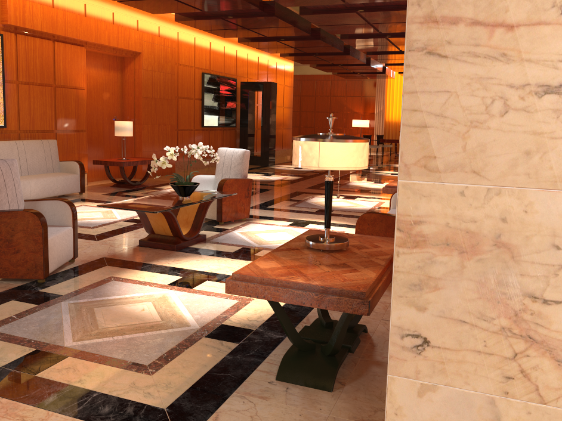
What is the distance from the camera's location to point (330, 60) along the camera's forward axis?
16.4 m

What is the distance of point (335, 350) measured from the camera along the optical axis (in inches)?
113

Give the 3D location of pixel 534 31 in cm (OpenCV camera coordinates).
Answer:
(66, -46, 135)

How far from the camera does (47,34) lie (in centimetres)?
899

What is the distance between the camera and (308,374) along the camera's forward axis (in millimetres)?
2807

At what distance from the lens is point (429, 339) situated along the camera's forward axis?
1.57 meters

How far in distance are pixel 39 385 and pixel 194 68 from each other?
11842mm

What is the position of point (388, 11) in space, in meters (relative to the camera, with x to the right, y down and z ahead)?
(1.84, -3.43, 8.92)

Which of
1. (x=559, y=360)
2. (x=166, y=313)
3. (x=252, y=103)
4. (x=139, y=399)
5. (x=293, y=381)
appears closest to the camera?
(x=559, y=360)

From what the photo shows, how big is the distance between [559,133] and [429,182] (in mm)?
353

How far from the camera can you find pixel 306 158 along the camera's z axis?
2.97m

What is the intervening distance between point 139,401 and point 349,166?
1616mm

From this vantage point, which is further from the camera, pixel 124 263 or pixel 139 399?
pixel 124 263

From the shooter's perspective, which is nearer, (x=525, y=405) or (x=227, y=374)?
(x=525, y=405)

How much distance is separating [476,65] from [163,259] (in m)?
4.19

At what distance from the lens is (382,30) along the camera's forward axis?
35.3 feet

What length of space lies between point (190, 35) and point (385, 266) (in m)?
11.8

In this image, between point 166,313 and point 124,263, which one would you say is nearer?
point 166,313

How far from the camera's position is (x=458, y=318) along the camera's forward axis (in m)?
1.53

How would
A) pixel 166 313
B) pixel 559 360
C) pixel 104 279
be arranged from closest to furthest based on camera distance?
pixel 559 360 → pixel 166 313 → pixel 104 279

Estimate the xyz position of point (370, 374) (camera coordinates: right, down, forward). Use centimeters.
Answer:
(49, 89, 293)

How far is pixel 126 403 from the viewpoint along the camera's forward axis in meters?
2.58

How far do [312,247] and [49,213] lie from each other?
2844 millimetres
